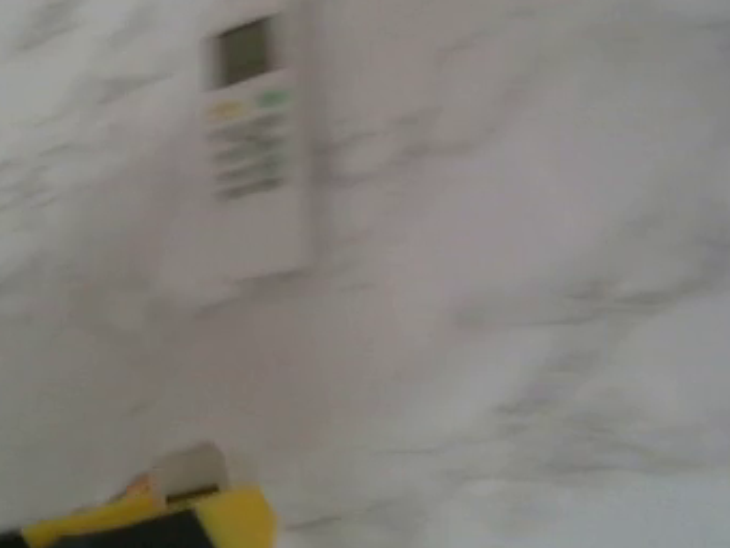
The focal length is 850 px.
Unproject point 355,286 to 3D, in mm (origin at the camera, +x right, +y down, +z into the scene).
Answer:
(-4, 5, 354)

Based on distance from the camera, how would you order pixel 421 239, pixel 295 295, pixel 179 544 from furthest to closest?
pixel 295 295 > pixel 421 239 > pixel 179 544

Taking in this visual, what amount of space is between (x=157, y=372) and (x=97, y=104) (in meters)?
0.15

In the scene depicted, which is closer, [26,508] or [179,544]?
[179,544]

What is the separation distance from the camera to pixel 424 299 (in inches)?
13.26

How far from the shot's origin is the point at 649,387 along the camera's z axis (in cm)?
28.9

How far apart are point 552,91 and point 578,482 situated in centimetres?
14.0

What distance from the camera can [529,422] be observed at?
31.1cm

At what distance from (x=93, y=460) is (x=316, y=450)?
14.1cm

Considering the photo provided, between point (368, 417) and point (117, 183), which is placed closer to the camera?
point (368, 417)

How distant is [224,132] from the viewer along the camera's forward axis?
0.38m

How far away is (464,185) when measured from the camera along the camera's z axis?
33.0 centimetres

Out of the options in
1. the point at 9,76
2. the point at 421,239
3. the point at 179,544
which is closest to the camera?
the point at 179,544

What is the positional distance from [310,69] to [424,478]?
181 mm

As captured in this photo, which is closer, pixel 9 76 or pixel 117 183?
pixel 117 183

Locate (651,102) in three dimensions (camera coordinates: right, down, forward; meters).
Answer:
(0.099, -0.060, 0.293)

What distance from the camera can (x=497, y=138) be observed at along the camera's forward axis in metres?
0.32

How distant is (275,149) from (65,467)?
21.3 cm

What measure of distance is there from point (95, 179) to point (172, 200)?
0.06 metres

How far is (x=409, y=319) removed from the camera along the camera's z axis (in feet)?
1.11

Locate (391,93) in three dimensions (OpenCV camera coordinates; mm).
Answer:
(11, -76, 351)

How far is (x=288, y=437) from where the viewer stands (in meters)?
0.37

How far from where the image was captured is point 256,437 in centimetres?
37.7
